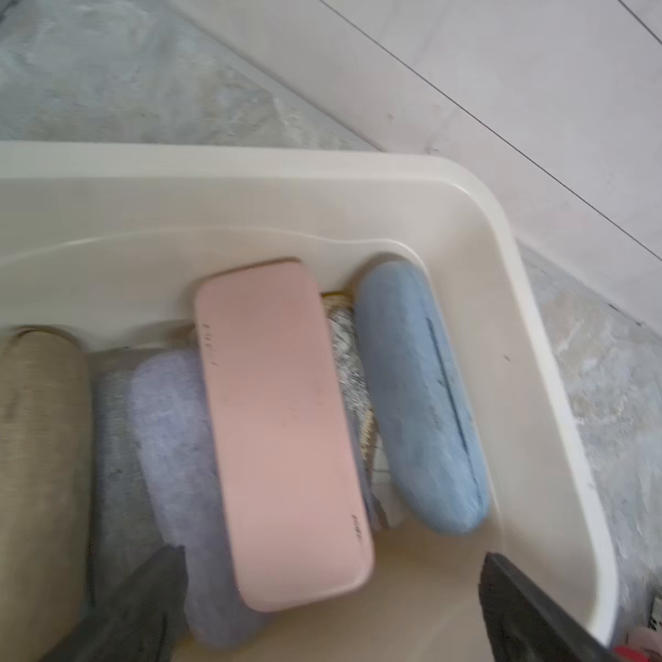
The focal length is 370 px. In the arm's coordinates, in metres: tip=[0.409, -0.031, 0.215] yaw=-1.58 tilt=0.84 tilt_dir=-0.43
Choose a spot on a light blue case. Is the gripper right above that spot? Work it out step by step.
Light blue case: at (418, 400)
Spot straight below the gripper: (254, 510)
Error right in the image ~ 0.087 m
Error up in the image ~ 0.054 m
Image right, in the arm's axes = (cos(yaw), sin(yaw)) = (cos(-1.58), sin(-1.58)) = (-0.009, -1.000)
Image up, in the arm's axes = (-sin(yaw), cos(yaw)) = (1.000, -0.009)
Move = error right * image right + error up * image up = 0.087 * (-0.009, -1.000) + 0.054 * (1.000, -0.009) = (0.053, -0.087) m
Target = tip + move = (0.409, -0.031) + (0.053, -0.087) = (0.462, -0.118) m
Length of the move = sqrt(0.053**2 + (-0.087)**2) = 0.102 m
Lined up (within 0.02 m)? 0.102 >= 0.02, so no
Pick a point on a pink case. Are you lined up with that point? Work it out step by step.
Pink case: at (283, 430)
Spot straight below the gripper: (254, 510)
Error right in the image ~ 0.012 m
Error up in the image ~ 0.037 m
Image right, in the arm's axes = (cos(yaw), sin(yaw)) = (cos(-1.58), sin(-1.58)) = (-0.009, -1.000)
Image up, in the arm's axes = (-sin(yaw), cos(yaw)) = (1.000, -0.009)
Move = error right * image right + error up * image up = 0.012 * (-0.009, -1.000) + 0.037 * (1.000, -0.009) = (0.037, -0.012) m
Target = tip + move = (0.409, -0.031) + (0.037, -0.012) = (0.446, -0.043) m
Length of the move = sqrt(0.037**2 + (-0.012)**2) = 0.039 m
Lined up (within 0.02 m)? 0.039 >= 0.02, so no
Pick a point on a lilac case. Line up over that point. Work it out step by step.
Lilac case: at (179, 459)
Spot straight below the gripper: (254, 510)
Error right in the image ~ -0.036 m
Error up in the image ~ 0.024 m
Image right, in the arm's axes = (cos(yaw), sin(yaw)) = (cos(-1.58), sin(-1.58)) = (-0.009, -1.000)
Image up, in the arm's axes = (-sin(yaw), cos(yaw)) = (1.000, -0.009)
Move = error right * image right + error up * image up = -0.036 * (-0.009, -1.000) + 0.024 * (1.000, -0.009) = (0.024, 0.036) m
Target = tip + move = (0.409, -0.031) + (0.024, 0.036) = (0.433, 0.005) m
Length of the move = sqrt(0.024**2 + 0.036**2) = 0.043 m
Lined up before the move (within 0.02 m)? 0.043 >= 0.02, so no
